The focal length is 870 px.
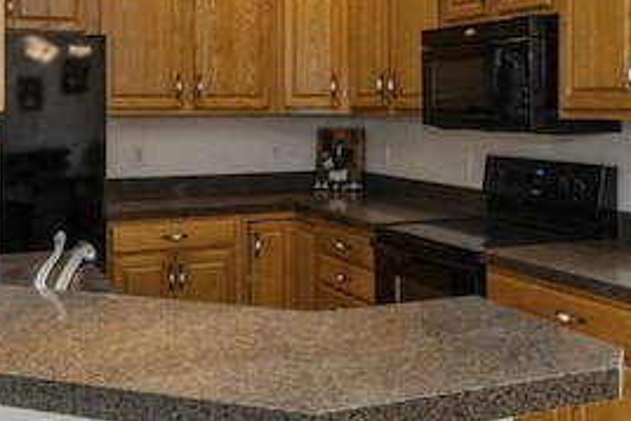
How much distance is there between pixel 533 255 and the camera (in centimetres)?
285

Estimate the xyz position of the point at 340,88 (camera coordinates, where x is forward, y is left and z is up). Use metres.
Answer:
(4.55, -0.13, 0.65)

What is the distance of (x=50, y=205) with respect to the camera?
12.2 ft

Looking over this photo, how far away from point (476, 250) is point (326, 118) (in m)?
2.18

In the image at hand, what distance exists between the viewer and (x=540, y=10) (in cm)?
307

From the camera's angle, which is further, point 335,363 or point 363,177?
point 363,177

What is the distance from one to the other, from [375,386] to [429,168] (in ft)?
11.2

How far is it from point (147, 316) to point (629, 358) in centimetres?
153

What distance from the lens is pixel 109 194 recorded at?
4577mm

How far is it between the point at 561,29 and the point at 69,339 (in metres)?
2.22

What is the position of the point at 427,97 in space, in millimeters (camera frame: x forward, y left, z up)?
(3766, -489, 499)

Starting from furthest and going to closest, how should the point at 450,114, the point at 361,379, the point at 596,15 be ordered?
1. the point at 450,114
2. the point at 596,15
3. the point at 361,379

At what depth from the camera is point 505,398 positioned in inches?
43.0

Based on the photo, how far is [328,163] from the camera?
4.96m

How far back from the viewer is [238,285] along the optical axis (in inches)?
171

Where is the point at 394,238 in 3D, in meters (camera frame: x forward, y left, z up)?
(3.54, -0.32, -0.11)

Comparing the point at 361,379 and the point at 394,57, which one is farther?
the point at 394,57

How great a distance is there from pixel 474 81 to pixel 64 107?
176cm

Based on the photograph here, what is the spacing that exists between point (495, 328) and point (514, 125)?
1952 millimetres

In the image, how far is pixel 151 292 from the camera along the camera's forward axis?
4.18 metres

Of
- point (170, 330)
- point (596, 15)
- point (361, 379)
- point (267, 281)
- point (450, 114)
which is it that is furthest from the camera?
point (267, 281)

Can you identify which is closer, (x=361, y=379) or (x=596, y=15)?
(x=361, y=379)

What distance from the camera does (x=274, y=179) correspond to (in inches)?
196
